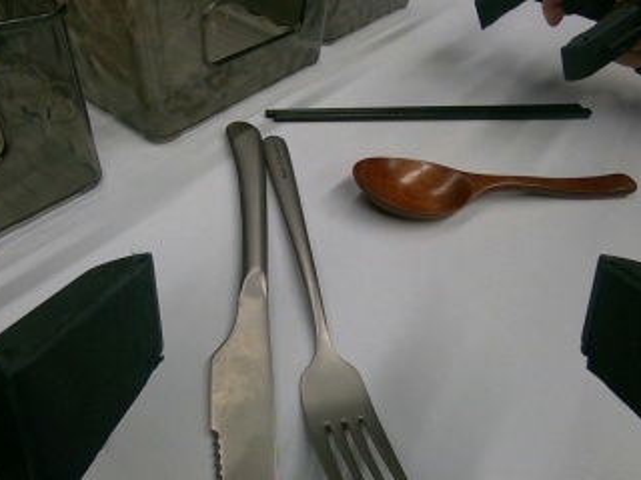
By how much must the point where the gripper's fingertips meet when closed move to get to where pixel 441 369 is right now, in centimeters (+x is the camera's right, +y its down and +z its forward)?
(3.4, 4.3, 5.3)

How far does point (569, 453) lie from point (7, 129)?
9.19 inches

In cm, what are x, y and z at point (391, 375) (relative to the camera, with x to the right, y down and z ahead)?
(2.7, 5.1, 16.2)

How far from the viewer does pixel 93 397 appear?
6.6 cm

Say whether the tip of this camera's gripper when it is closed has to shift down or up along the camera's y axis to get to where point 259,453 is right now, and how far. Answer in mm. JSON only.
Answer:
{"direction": "down", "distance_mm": 60}

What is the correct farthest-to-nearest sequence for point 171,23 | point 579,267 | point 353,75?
point 353,75, point 579,267, point 171,23

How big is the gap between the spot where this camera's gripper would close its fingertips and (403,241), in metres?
0.100

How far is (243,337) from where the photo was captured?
0.538 ft

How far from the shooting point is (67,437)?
0.201 feet

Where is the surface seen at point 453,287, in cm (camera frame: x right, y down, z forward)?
(6.0, 2.1, 19.5)

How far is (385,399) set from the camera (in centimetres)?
15.6

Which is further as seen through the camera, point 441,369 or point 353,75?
point 353,75

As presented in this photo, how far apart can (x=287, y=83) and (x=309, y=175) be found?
0.303ft

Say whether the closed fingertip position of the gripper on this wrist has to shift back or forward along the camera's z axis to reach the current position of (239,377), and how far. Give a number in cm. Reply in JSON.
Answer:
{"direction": "forward", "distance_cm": 4.0}

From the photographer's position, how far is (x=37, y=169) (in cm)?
17.6

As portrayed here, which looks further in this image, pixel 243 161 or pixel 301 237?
pixel 243 161

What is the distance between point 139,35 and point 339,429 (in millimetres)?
182

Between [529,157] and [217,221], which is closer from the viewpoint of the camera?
[217,221]

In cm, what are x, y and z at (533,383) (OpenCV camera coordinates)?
(8.4, 5.6, 16.8)

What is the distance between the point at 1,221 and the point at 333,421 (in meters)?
0.151

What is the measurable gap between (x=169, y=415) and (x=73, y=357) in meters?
0.091

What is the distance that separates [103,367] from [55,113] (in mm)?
141

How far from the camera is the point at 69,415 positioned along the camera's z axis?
61mm

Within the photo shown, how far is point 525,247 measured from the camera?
21.8cm

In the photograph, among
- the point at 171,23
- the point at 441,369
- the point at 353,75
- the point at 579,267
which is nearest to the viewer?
the point at 441,369

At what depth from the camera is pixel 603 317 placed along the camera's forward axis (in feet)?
0.252

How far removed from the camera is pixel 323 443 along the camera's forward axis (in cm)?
14.0
